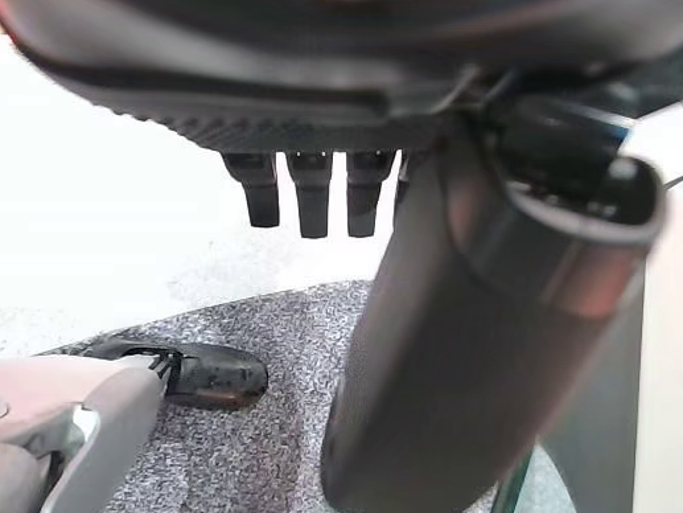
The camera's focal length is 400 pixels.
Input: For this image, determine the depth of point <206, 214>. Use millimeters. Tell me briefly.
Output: Point <206, 214> lies at roughly 530 millimeters from the camera.
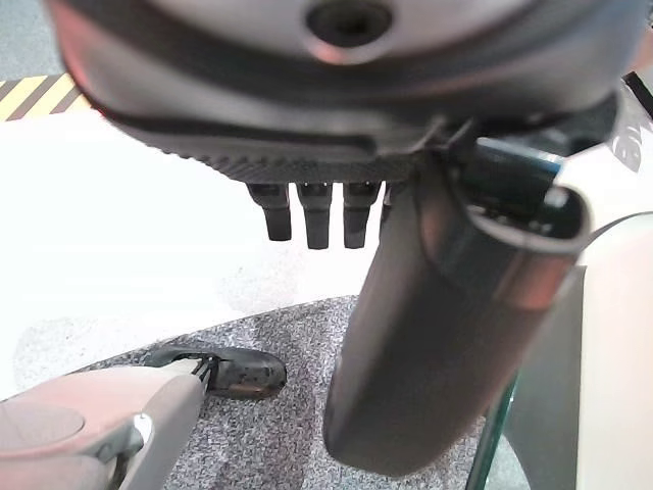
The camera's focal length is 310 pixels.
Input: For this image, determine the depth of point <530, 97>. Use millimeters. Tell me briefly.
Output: Point <530, 97> lies at roughly 52 millimeters from the camera.
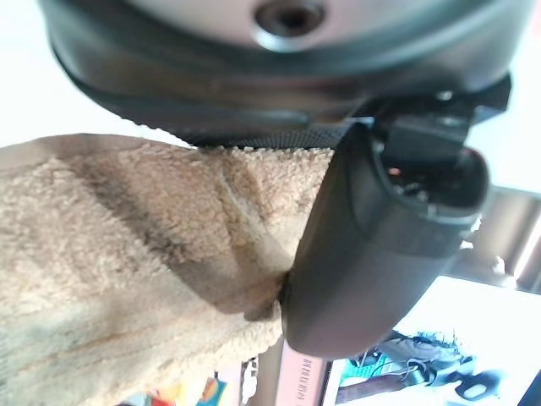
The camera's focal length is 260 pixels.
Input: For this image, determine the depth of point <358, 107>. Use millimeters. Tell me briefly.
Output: Point <358, 107> lies at roughly 61 millimeters from the camera.
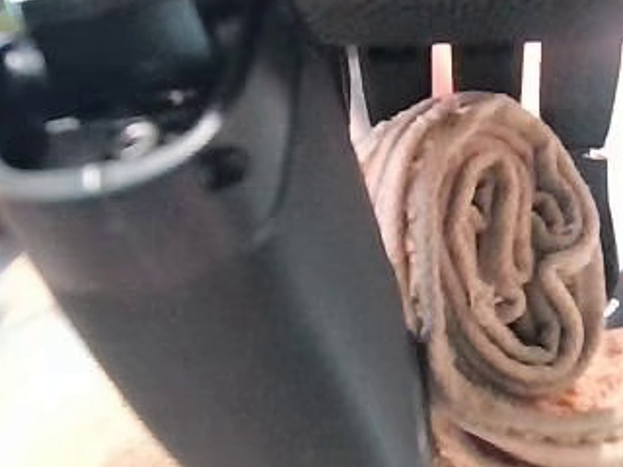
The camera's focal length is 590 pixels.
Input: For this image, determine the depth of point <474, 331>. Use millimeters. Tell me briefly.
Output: Point <474, 331> lies at roughly 87 millimeters from the camera.
